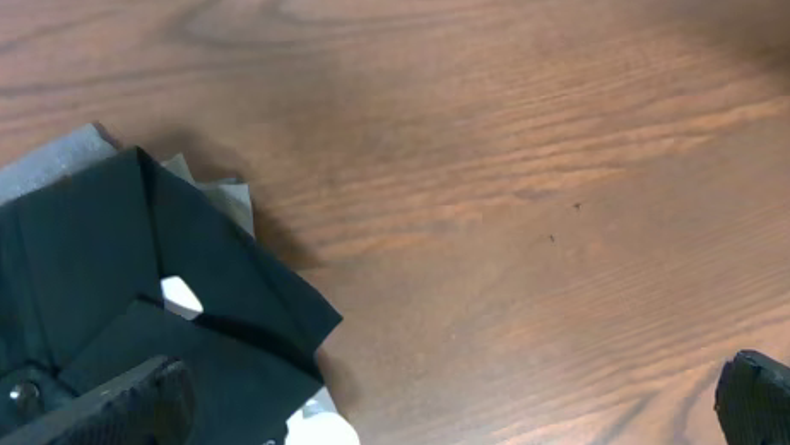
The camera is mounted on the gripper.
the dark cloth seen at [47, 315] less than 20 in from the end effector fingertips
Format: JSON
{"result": true}
